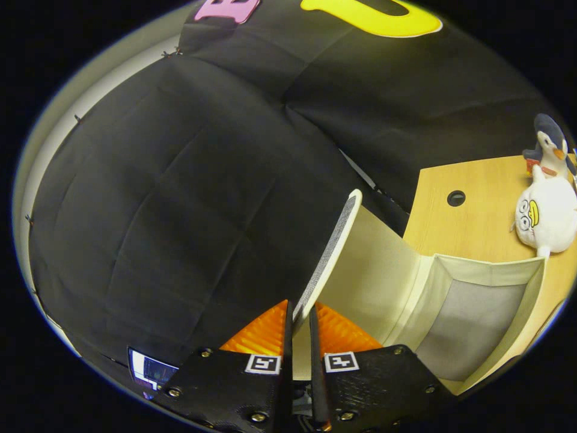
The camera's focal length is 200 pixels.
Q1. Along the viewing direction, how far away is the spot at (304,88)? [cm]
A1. 59.6 cm

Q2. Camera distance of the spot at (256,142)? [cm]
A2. 70.9 cm

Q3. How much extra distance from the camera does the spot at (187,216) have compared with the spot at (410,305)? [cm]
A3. 39.6 cm

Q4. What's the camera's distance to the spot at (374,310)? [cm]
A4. 19.1 cm

